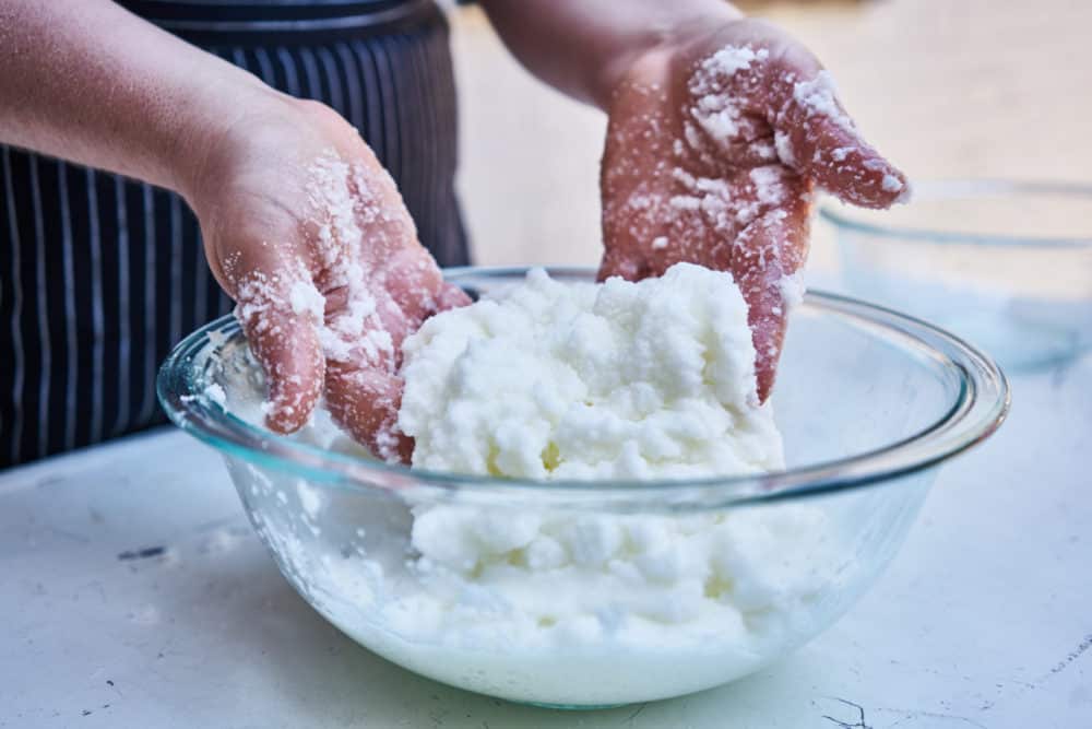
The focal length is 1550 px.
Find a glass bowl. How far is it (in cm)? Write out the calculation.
Position in the image: (610, 543)
Edges: (270, 550), (997, 425)
Size in pixels = √((997 − 270)² + (550 − 425)²) = 738 px
True size ≈ 25.5 cm
Depth = focal length × true size ÷ size in pixels = 1550 × 25.5 ÷ 738 = 53.6 cm
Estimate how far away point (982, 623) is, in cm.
62.5
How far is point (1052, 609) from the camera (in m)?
0.64
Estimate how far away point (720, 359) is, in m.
0.58
